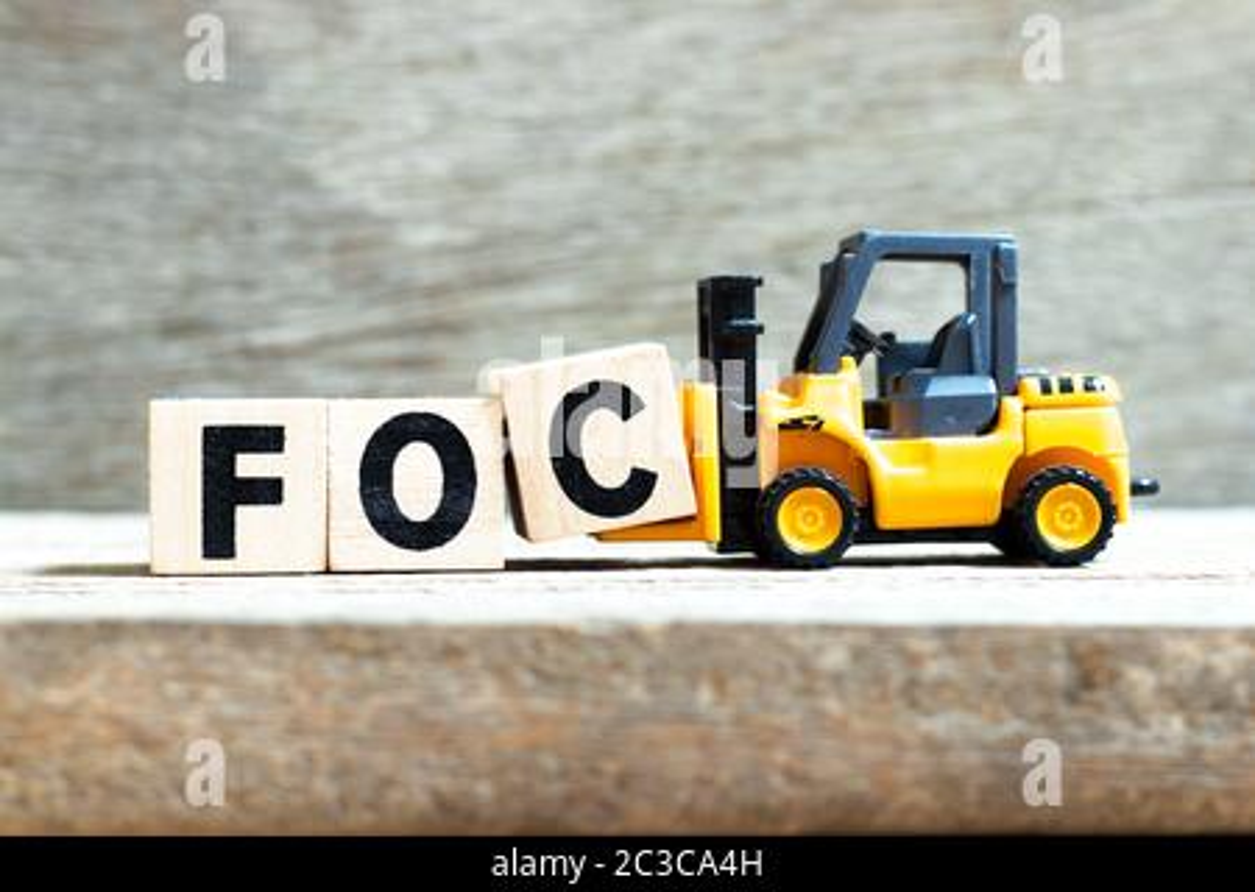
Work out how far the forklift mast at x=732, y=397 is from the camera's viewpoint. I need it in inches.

9.9 inches.

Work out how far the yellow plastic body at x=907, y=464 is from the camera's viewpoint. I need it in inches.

9.9 inches.

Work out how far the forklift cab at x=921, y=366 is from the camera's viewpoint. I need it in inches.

10.2 inches.

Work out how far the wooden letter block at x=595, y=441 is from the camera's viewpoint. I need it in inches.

9.7 inches.

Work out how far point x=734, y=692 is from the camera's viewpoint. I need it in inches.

7.6 inches.

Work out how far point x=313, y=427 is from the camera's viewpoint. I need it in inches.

9.5 inches.

